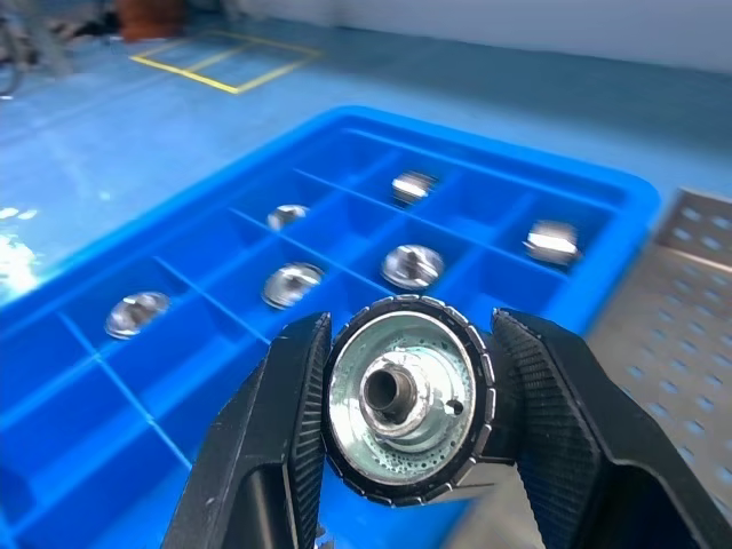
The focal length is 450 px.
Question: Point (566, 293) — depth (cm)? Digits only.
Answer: 19.9

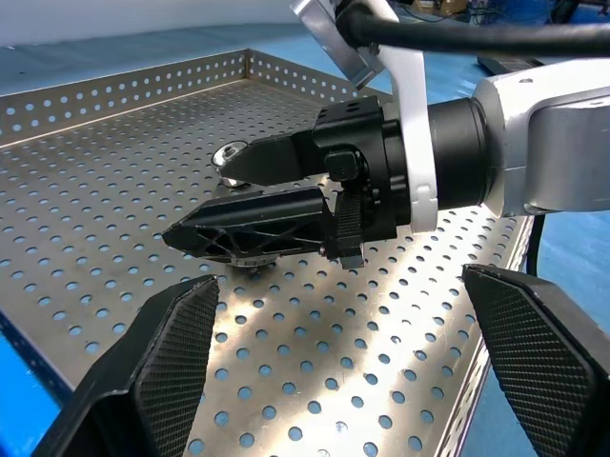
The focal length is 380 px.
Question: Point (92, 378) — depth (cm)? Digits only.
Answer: 6.1

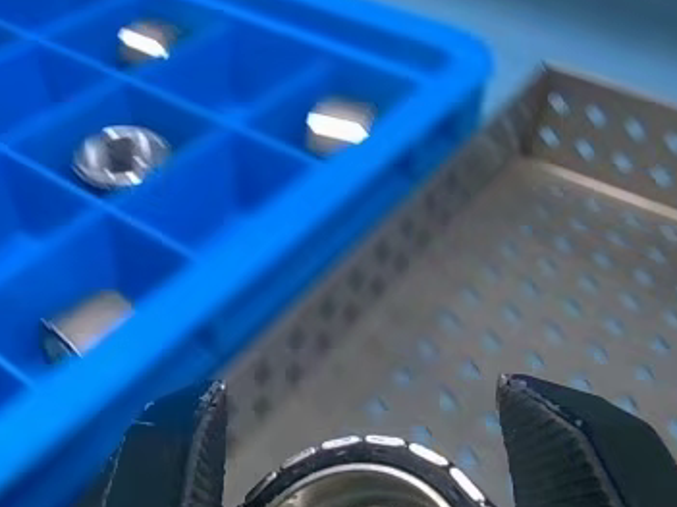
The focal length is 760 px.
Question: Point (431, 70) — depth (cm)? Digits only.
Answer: 28.9

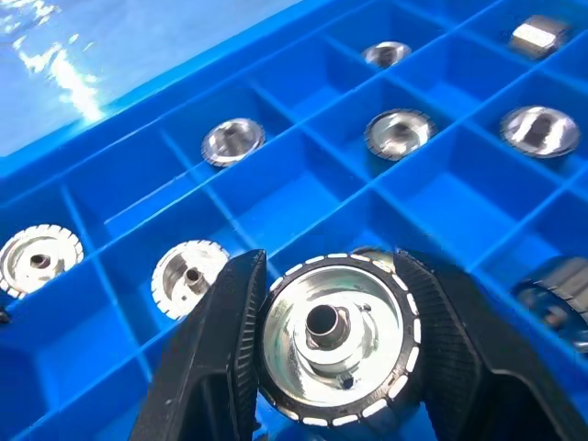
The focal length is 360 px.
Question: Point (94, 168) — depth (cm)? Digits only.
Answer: 18.3

